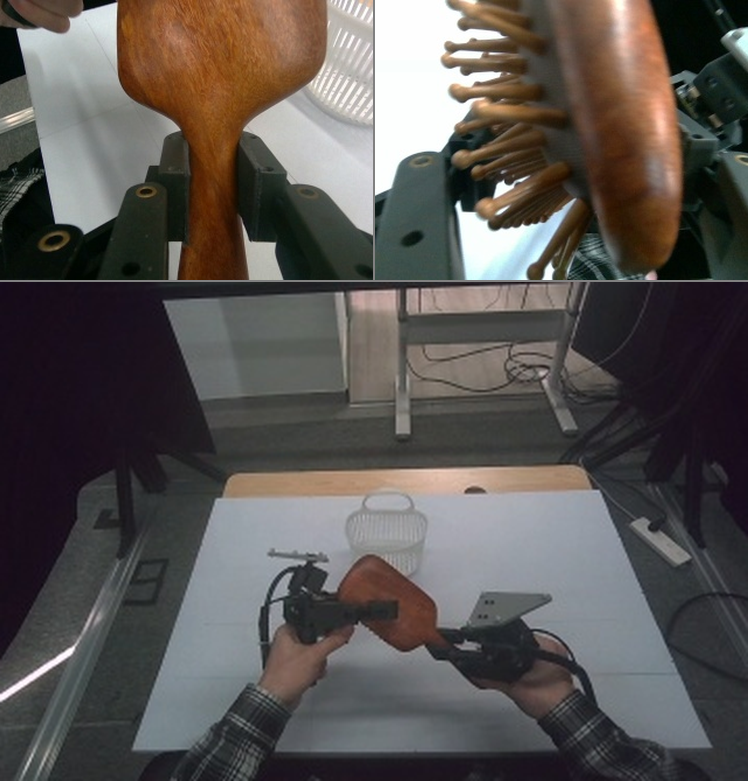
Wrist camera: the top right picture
[INFO] the surface at column 387, row 27 vs the surface at column 718, row 59 depth delta (inches): 2.7
[INFO] sensor-to-surface at column 475, row 263 distance (inches): 8.0
[INFO] more distant of the surface at column 699, row 78 / the surface at column 403, row 61: surface at column 403, row 61
[INFO] estimated 3D distance, the surface at column 403, row 61 to the surface at column 718, row 59 (inches): 11.0
[INFO] farther item, the surface at column 390, row 66 vs the surface at column 399, row 150: surface at column 390, row 66
